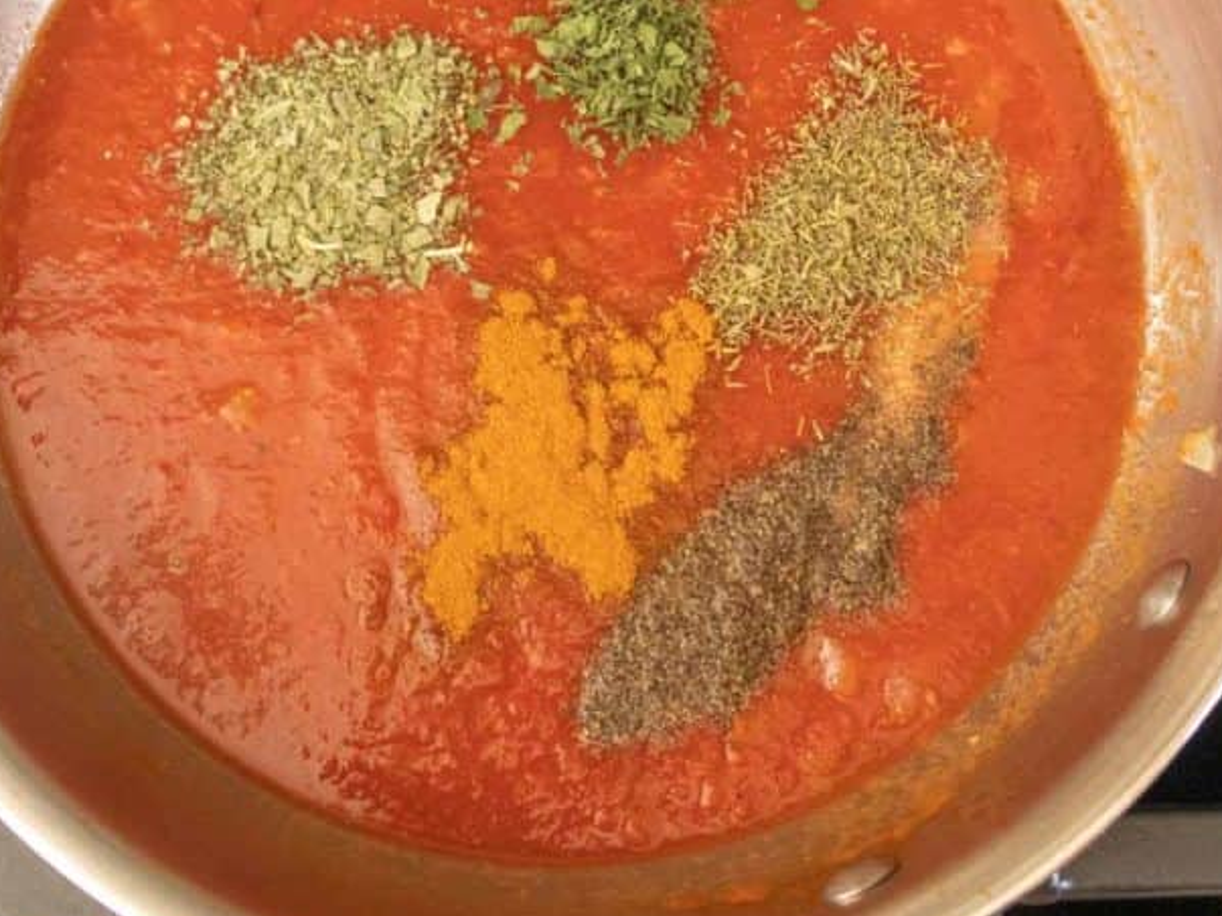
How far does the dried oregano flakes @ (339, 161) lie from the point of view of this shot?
542 millimeters
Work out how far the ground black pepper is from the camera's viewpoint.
527 millimeters
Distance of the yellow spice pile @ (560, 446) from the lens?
525 millimeters
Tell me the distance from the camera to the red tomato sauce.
536 millimeters
